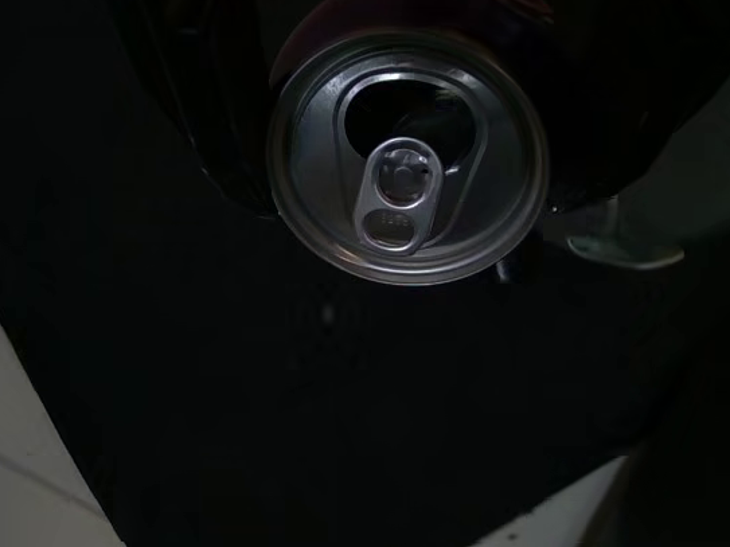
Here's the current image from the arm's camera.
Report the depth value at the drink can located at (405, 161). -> 7.8 centimetres
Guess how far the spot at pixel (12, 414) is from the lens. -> 60.8 centimetres
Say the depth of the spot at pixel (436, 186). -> 7.7 centimetres
